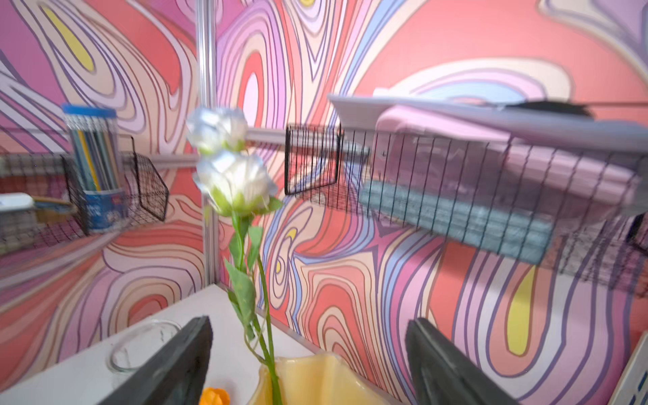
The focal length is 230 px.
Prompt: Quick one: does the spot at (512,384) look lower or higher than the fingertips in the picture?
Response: lower

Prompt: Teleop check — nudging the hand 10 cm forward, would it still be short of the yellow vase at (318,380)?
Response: no

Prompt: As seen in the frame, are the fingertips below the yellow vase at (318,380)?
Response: no

